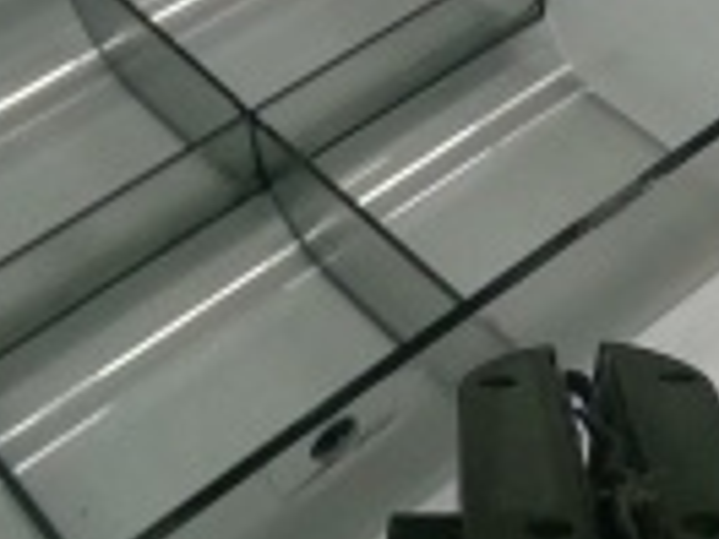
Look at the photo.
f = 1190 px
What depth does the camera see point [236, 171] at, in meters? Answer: I'd estimate 0.193m.
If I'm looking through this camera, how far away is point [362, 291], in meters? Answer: 0.184m or so.
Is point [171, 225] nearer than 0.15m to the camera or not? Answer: no
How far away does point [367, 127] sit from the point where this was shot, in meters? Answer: Around 0.206m.
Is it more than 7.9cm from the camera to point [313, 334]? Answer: yes
